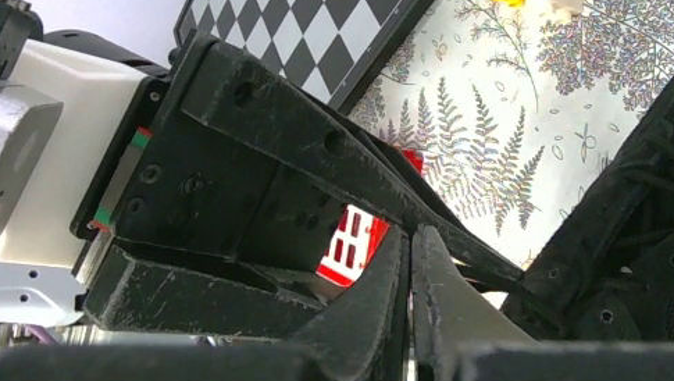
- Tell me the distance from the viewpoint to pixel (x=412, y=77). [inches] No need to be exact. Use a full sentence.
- Measured from the camera, pixel (x=412, y=77) is 17 inches away.
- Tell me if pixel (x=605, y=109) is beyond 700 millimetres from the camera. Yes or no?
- no
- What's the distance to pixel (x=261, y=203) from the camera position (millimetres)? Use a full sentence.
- The depth of pixel (x=261, y=203) is 196 millimetres.
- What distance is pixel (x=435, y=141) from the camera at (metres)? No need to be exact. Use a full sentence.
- Seen from the camera, pixel (x=435, y=141) lies at a depth of 0.40 metres.
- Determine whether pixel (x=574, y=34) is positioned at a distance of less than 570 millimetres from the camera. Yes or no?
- yes
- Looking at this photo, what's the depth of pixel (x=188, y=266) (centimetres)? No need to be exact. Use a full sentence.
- In this image, the depth of pixel (x=188, y=266) is roughly 18 centimetres.
